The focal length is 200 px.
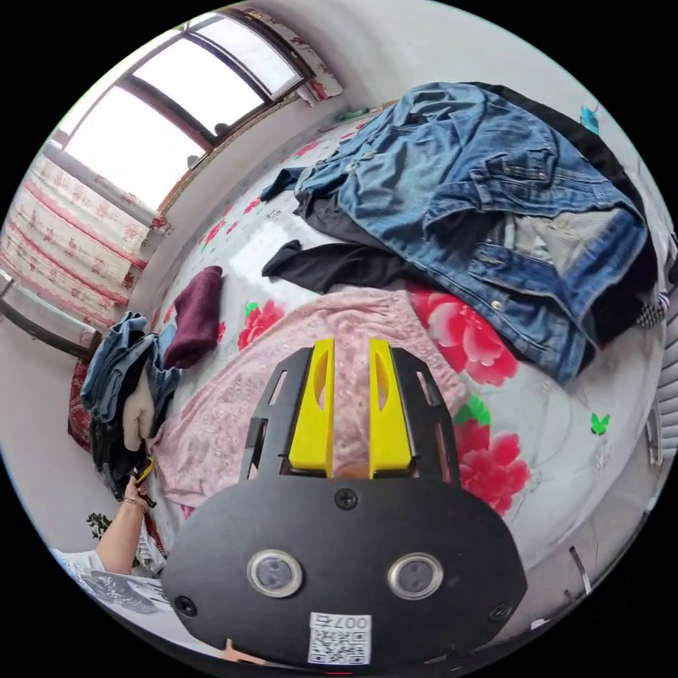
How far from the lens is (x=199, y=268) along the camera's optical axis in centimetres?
79.7

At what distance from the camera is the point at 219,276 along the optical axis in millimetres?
542

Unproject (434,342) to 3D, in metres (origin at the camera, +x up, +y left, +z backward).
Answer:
(0.005, -0.117, -0.226)

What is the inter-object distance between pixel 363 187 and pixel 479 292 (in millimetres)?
260

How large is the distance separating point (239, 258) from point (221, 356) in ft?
1.144

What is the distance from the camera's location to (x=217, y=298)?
20.11 inches

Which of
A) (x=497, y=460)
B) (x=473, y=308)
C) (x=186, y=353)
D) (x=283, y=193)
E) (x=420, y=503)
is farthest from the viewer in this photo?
(x=283, y=193)

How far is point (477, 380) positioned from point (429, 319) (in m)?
0.096

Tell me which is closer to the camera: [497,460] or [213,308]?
[497,460]

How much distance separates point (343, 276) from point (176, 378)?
24.19 inches

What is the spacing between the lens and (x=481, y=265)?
18.8 centimetres

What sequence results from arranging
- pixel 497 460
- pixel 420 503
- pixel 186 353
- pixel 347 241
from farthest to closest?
pixel 186 353
pixel 347 241
pixel 497 460
pixel 420 503

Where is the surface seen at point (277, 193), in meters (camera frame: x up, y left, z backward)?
(0.628, 0.255, -0.658)

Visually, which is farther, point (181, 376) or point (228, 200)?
point (228, 200)

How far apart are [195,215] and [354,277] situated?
1514 mm

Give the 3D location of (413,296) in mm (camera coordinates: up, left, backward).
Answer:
(69, -103, -259)

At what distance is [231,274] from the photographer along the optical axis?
0.555 meters

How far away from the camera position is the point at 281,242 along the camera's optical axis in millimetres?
472

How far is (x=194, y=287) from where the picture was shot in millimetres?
493

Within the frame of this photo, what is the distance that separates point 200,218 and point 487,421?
5.859 ft

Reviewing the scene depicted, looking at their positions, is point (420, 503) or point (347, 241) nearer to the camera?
point (420, 503)

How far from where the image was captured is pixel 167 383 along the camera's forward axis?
0.504m

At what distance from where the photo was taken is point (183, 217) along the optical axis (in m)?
0.963
